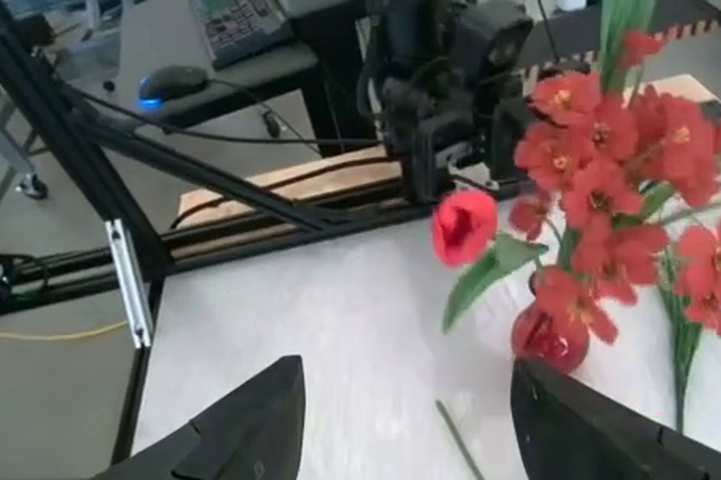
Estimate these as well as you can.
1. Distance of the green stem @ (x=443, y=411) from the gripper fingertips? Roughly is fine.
About 39 cm
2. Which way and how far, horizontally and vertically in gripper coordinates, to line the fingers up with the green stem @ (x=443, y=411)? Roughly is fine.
Right 6 cm, down 22 cm
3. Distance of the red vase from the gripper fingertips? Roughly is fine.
About 38 cm
